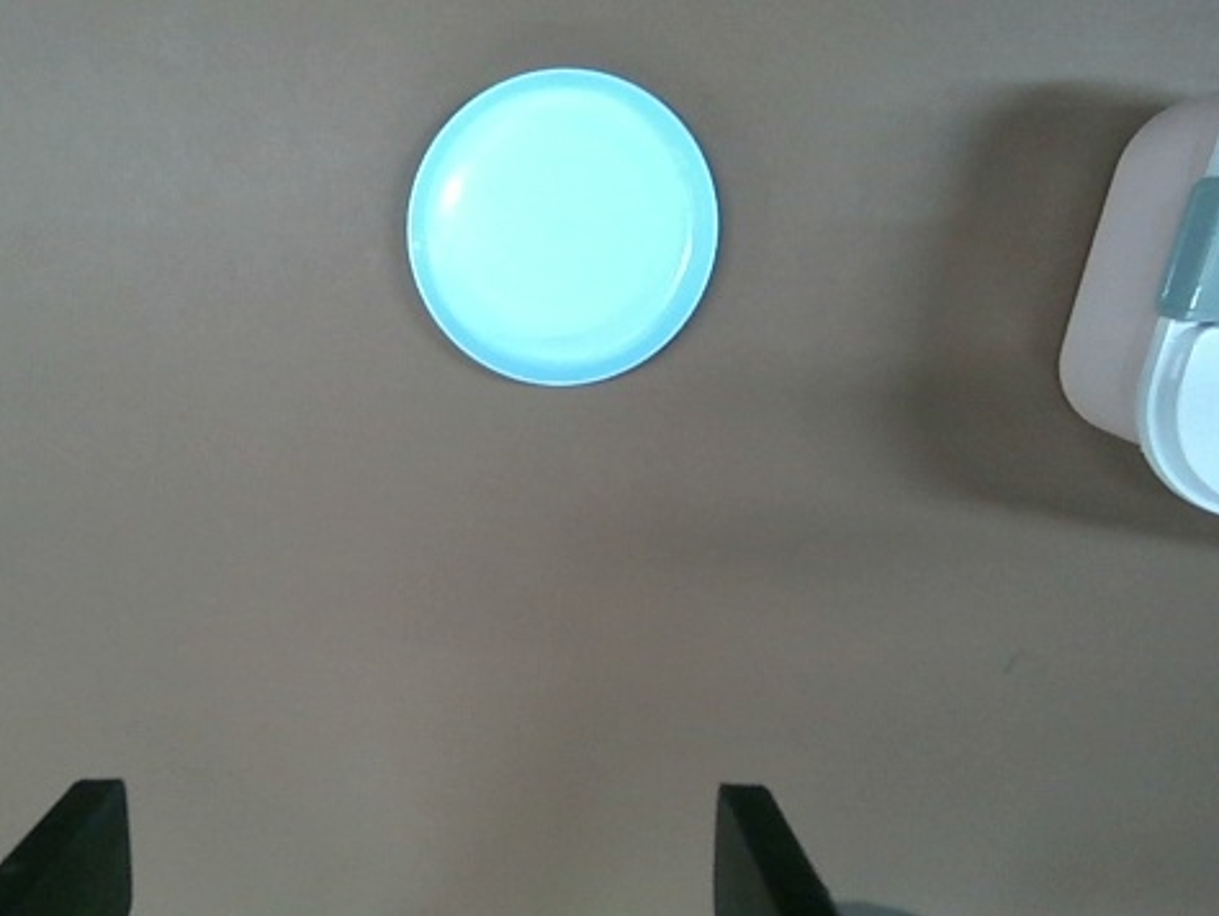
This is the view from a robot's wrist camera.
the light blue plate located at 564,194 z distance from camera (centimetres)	60
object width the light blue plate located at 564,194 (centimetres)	18
